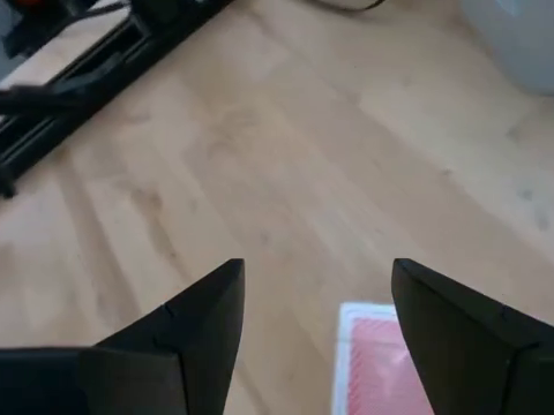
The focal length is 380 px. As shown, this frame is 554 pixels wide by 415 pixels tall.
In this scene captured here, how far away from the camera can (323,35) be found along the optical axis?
1.111 ft

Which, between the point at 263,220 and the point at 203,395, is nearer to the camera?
the point at 203,395

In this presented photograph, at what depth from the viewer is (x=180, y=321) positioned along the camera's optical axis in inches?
2.64

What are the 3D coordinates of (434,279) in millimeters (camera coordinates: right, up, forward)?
(37, -17, 87)

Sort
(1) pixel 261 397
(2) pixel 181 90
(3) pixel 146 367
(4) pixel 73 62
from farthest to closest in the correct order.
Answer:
(4) pixel 73 62
(2) pixel 181 90
(1) pixel 261 397
(3) pixel 146 367

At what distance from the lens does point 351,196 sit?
26.7 cm

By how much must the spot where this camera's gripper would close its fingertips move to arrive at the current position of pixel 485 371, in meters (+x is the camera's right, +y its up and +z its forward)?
(0.024, -0.009, -0.045)

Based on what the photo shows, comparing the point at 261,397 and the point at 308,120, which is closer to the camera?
the point at 261,397

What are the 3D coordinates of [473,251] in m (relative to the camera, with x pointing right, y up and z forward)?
(0.120, -0.027, 0.226)

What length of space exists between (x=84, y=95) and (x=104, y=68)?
34 mm

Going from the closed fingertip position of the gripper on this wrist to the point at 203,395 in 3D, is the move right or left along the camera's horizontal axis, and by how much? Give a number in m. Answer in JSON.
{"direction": "left", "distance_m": 0.026}

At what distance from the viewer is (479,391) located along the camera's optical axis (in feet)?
0.214

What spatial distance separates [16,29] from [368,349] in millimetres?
2689

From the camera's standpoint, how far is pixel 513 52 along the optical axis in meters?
0.261

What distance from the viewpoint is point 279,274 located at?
0.261 m

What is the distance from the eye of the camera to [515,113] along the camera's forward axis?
0.251 metres

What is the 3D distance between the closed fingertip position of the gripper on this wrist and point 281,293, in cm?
15.2

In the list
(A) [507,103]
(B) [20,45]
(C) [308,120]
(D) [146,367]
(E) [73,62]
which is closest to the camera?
(D) [146,367]

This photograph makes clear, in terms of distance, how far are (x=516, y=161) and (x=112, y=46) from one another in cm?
39.9

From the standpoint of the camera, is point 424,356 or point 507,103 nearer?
point 424,356

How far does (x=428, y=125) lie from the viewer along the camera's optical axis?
0.884 ft

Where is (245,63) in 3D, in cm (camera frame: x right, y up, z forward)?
(-3.0, 13.7, 35.7)

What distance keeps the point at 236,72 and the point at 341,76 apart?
104mm

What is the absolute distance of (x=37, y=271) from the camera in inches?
13.34

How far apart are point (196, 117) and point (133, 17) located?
15.4cm

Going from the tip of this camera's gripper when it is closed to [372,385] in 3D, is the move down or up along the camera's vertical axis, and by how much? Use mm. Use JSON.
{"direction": "down", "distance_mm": 77}

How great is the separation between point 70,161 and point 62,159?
0.013m
